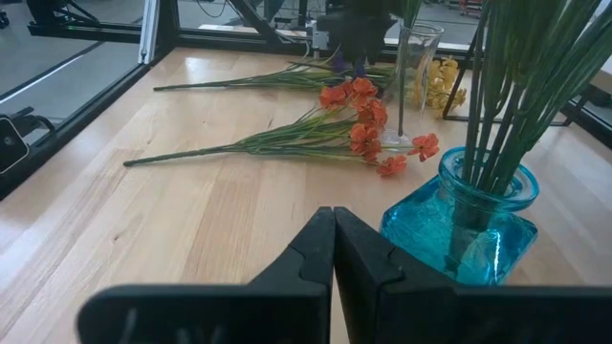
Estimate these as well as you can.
**Which one's nearer, point x=98, y=174 or point x=350, y=40?**
Point x=98, y=174

**Which one's nearer, point x=149, y=115 or point x=78, y=34?**
Point x=149, y=115

**Which one's nearer, point x=532, y=159 or point x=44, y=167?**
Point x=44, y=167

**In three-dimensional space, how far apart are point x=44, y=167 and point x=98, y=174?**
5.8 centimeters

**Find the depth of point x=592, y=196.**
35.3 centimeters

